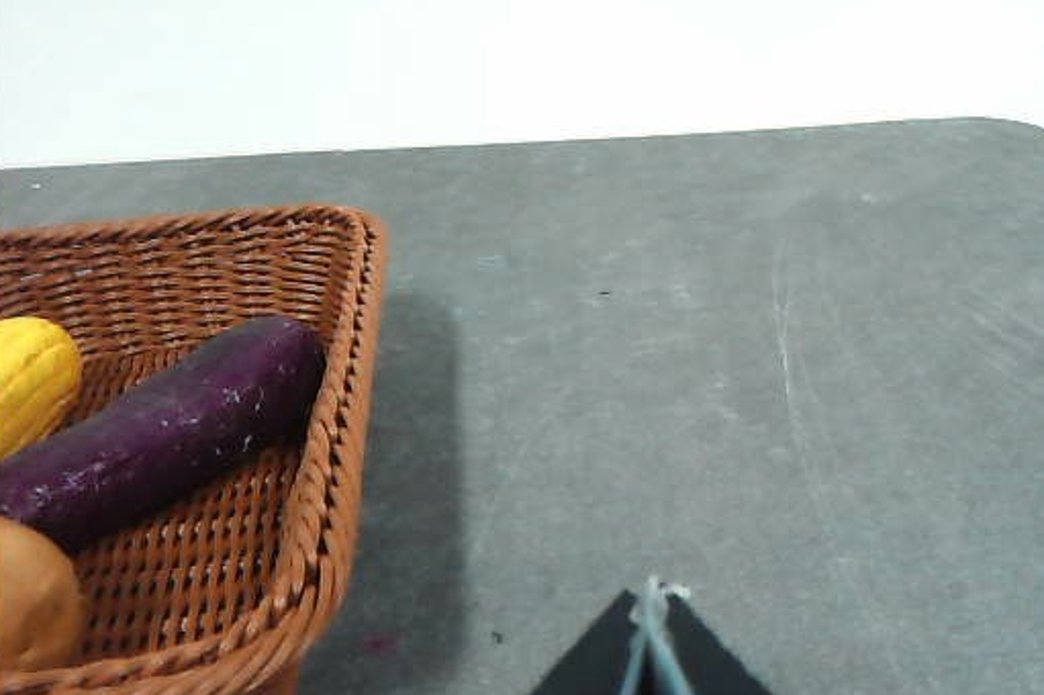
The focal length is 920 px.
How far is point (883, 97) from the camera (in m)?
0.729
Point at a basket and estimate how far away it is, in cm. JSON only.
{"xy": [213, 593], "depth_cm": 28.5}
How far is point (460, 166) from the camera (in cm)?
66.3
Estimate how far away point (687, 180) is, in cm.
63.8
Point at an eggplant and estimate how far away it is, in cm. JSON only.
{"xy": [244, 389], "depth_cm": 32.3}
